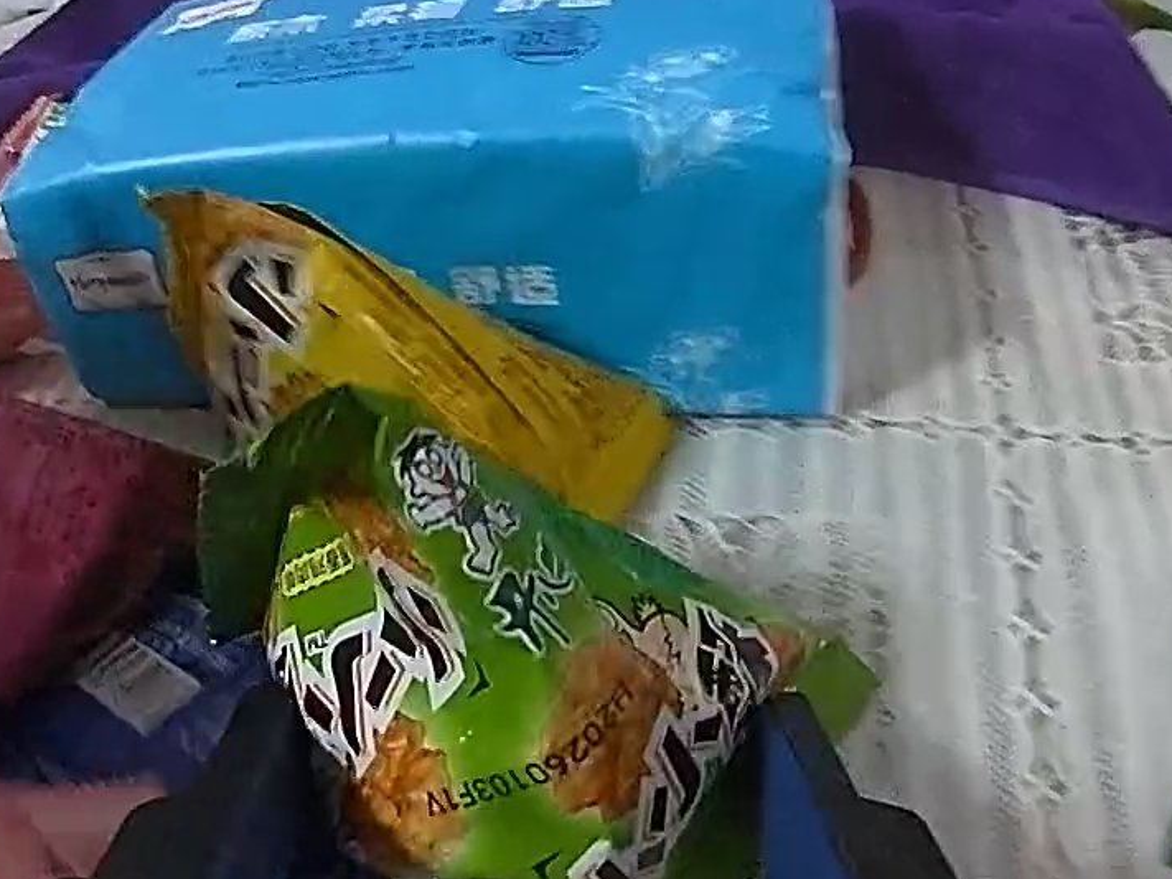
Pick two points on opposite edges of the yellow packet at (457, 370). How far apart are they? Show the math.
Real span ≈ 8.5 cm
Endpoints: (170, 301), (668, 422)
Apparent span = sqrt((668 - 170)^2 + (422 - 301)^2) = 512 px
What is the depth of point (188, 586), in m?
0.157
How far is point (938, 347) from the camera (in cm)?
18.0
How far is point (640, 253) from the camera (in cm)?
15.5
